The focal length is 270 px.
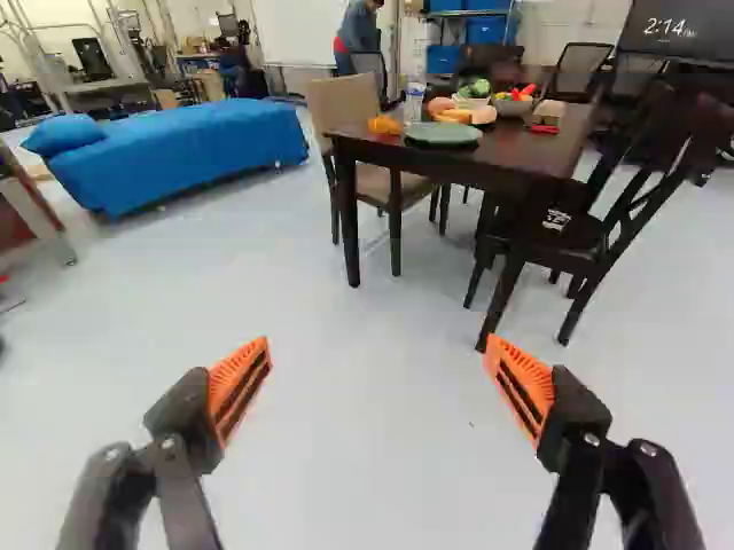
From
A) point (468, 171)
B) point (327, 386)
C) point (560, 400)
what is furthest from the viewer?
point (327, 386)

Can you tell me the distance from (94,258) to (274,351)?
4.835ft

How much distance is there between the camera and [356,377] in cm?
109.7

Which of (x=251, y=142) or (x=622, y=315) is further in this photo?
(x=251, y=142)

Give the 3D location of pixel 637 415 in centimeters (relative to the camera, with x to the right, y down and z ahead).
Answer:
(93.0, 46.7, 96.5)

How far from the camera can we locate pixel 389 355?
1168 mm

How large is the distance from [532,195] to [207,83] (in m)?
7.120

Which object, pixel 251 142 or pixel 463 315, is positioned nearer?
pixel 463 315

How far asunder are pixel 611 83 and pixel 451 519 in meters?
4.245

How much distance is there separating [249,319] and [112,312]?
70.1 cm

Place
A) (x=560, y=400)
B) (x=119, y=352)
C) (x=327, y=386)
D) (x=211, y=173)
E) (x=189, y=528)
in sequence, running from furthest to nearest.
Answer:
(x=211, y=173)
(x=119, y=352)
(x=327, y=386)
(x=560, y=400)
(x=189, y=528)

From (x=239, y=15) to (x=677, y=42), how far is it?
6.491m

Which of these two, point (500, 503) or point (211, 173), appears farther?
point (211, 173)

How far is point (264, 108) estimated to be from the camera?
2300 millimetres

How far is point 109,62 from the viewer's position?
181.50 inches

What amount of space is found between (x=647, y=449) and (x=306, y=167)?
308.8 cm

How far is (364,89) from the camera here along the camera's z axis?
1.482 m

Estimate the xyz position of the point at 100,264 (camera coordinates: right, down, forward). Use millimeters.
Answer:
(-1675, -128, 1642)

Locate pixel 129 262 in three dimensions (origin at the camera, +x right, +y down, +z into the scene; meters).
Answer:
(-1.503, -0.136, 1.653)

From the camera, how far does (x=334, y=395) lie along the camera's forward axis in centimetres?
104.2

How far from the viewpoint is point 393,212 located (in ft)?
4.391

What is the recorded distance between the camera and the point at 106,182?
5.696 ft

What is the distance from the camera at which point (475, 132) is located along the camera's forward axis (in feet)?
2.962
